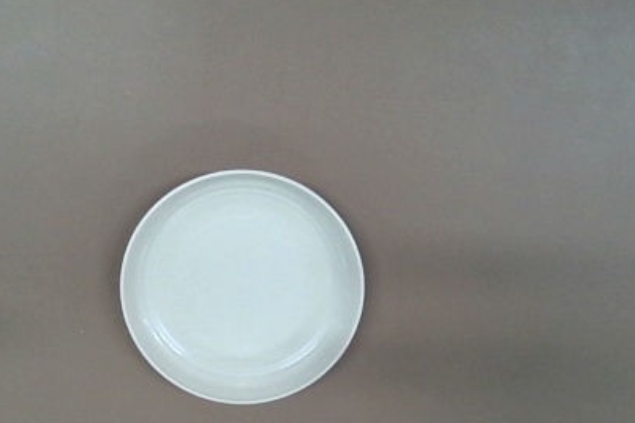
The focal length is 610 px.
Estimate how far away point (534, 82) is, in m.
0.480
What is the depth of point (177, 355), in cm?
52.8
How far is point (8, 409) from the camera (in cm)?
55.5
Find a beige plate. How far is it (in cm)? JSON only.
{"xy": [242, 286], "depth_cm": 51.8}
